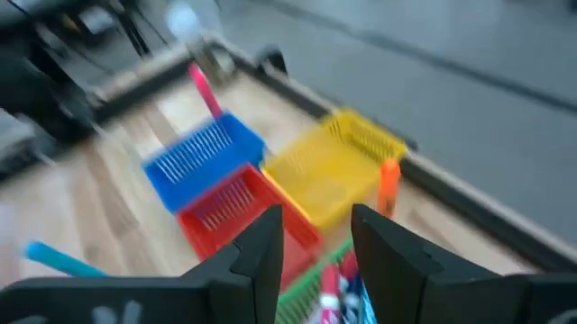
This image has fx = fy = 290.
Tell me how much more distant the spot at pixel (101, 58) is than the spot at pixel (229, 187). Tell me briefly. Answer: By about 250.5 cm.
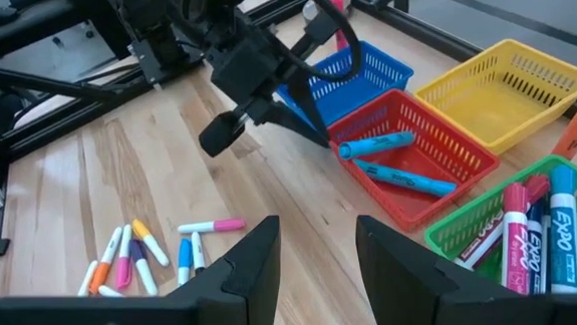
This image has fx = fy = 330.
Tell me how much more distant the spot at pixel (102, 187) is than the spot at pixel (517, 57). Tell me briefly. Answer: By about 9.4 cm.
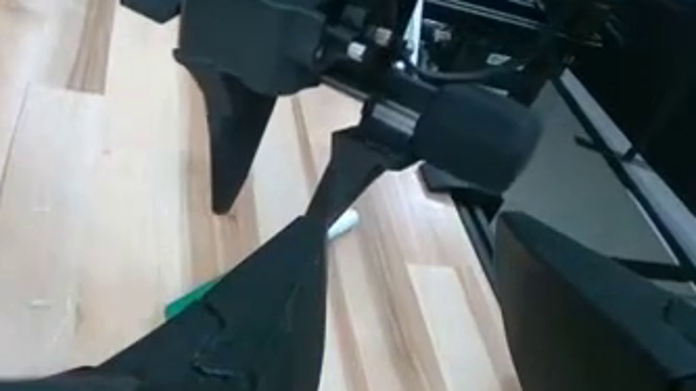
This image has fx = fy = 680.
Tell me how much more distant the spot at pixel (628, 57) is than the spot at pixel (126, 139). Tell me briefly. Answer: By about 208.1 cm.
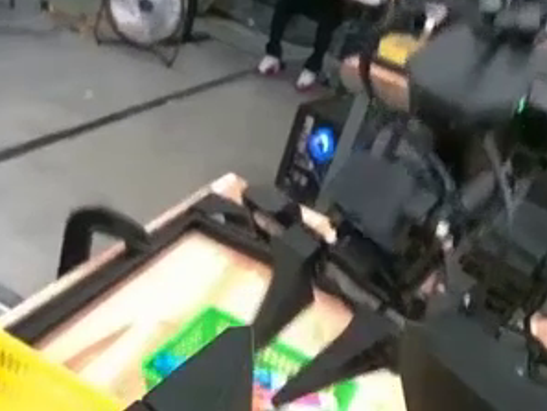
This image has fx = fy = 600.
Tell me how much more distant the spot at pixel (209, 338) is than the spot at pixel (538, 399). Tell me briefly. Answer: By about 45.5 cm.
